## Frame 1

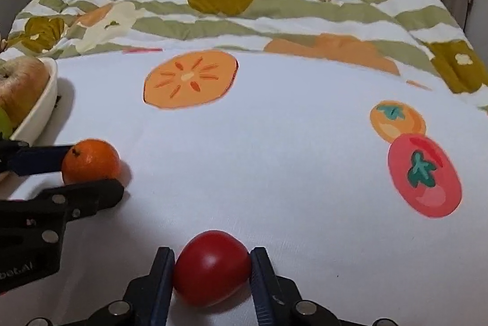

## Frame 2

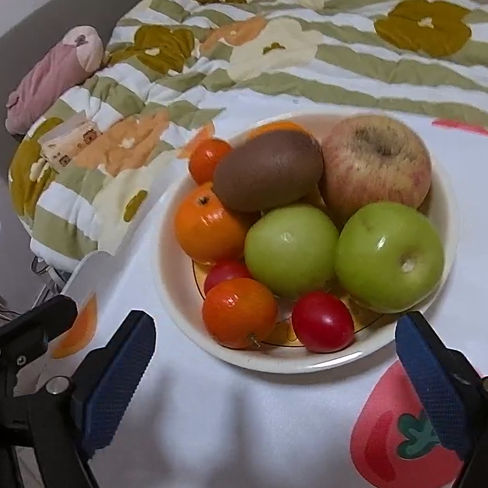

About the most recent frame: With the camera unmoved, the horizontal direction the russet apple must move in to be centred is left.
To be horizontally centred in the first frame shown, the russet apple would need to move right.
